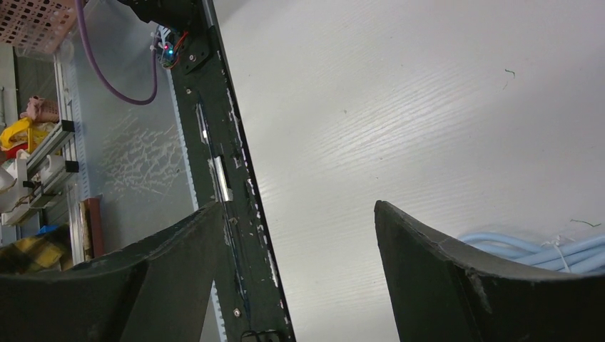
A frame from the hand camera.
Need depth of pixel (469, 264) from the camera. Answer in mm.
around 73 millimetres
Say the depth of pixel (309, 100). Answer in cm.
around 38.3 centimetres
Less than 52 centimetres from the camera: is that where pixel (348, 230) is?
yes
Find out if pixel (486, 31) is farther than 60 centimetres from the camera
no
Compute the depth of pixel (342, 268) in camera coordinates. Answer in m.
around 0.346 metres
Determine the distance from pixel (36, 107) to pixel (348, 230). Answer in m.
around 3.461 metres
